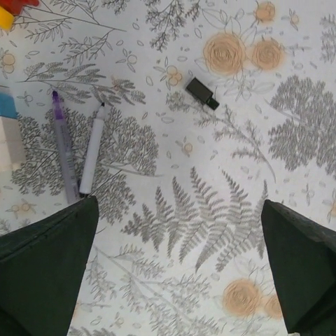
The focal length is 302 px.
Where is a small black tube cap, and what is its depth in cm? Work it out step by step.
Position in the image: (202, 92)
Edge pixels: (189, 82), (217, 107)
Span in pixels = √((217 − 189)² + (107 − 82)²) = 38 px
True span ≈ 3.4 cm
Distance from the camera = focal length × true span ÷ span in pixels = 302 × 3.4 ÷ 38 = 27.0 cm
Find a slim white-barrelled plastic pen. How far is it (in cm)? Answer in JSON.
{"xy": [92, 150], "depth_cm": 26.3}
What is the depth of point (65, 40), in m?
0.262
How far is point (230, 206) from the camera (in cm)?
29.0
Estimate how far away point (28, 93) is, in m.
0.262
